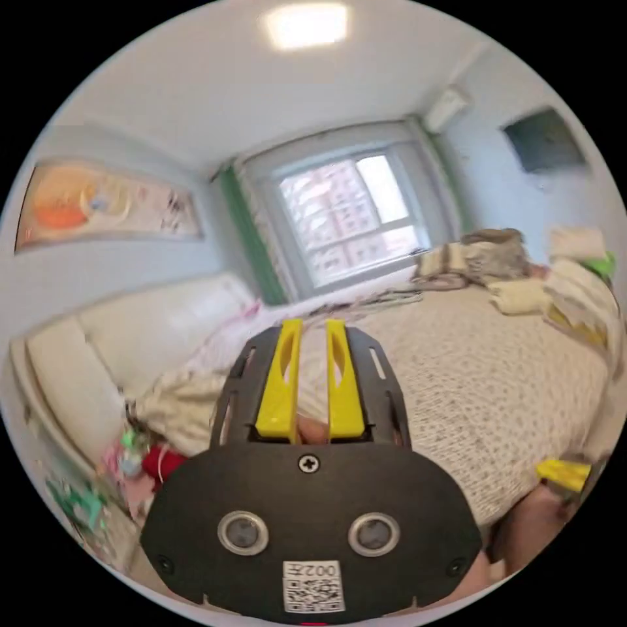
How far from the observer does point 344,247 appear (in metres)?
2.580

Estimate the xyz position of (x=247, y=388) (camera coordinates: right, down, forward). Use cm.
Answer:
(-3.0, 3.0, 7.4)

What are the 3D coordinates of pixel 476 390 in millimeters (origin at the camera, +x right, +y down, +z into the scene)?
(427, 187, 360)

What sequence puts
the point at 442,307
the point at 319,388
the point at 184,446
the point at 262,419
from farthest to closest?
the point at 442,307 > the point at 319,388 > the point at 184,446 > the point at 262,419

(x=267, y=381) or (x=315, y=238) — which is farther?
(x=315, y=238)

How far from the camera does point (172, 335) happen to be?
33.10 inches

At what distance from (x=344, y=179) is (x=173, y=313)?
2729 millimetres

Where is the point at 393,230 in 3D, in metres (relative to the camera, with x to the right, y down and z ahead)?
(1.171, -1.363, 2.479)

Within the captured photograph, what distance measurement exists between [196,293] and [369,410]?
1.458 m

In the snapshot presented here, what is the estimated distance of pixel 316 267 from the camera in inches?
105.02

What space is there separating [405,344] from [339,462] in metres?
0.726

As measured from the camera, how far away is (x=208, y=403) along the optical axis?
404 mm

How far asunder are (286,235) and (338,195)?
3.204 feet

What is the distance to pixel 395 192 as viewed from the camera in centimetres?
226.5

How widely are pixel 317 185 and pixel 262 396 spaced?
296.7cm

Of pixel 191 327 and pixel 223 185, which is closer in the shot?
pixel 191 327

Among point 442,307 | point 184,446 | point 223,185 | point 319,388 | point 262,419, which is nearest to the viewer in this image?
point 262,419

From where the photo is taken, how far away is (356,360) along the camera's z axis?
89 mm

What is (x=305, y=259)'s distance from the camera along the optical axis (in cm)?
254.1

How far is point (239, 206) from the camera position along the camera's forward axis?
2.068 meters

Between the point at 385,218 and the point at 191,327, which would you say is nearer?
the point at 191,327

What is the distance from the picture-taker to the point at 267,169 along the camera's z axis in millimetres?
2071

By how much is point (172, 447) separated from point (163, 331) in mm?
706
